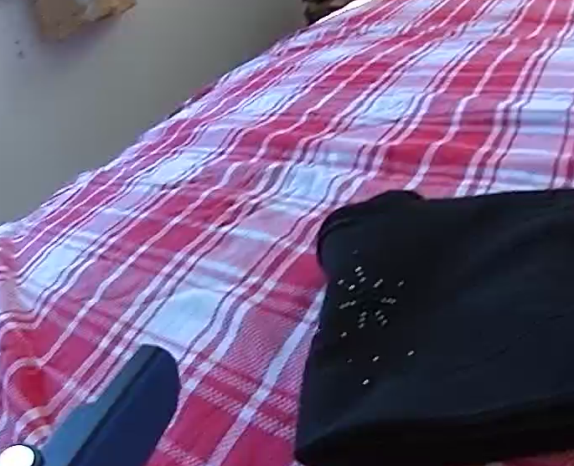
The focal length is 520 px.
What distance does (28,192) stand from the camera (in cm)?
122.3

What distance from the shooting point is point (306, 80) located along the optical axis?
60.3cm

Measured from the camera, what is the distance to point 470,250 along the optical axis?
24.3 centimetres

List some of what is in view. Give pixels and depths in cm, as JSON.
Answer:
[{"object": "red plaid bedspread", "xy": [571, 84], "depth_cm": 41.8}]

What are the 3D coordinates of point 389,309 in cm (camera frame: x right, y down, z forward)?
(4.5, 3.5, 22.7)

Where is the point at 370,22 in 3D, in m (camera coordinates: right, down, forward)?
(0.133, -0.357, 0.810)

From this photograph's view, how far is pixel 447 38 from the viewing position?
644 mm

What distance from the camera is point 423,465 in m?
0.18

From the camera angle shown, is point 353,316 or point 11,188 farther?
point 11,188

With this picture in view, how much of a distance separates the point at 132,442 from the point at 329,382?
12.4cm

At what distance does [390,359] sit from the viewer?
206mm

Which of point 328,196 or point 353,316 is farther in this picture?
point 328,196

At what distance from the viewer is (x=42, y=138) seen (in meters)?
1.23

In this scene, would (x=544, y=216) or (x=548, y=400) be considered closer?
(x=548, y=400)

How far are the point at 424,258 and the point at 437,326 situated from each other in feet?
0.14

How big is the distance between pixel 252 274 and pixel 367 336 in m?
0.12

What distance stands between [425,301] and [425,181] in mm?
152

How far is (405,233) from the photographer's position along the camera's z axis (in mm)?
256
